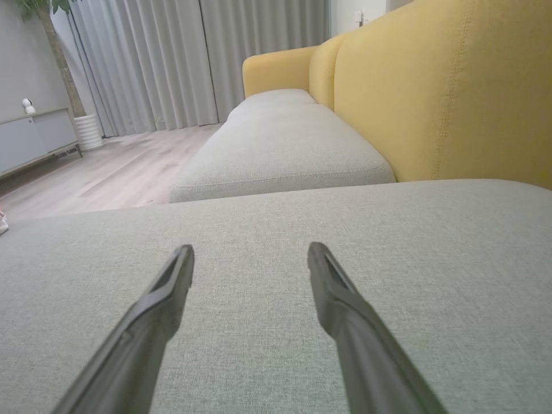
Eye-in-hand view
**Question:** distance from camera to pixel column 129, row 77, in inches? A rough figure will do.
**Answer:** 140 inches.

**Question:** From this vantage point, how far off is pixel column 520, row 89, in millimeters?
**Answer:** 526 millimeters.

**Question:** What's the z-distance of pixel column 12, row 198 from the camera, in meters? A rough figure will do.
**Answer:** 1.84 meters.

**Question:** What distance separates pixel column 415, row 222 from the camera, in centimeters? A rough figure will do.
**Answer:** 35 centimeters.

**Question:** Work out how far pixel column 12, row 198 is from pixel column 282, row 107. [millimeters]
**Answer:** 2007 millimeters.

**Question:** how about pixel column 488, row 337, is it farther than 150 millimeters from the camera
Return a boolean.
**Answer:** True

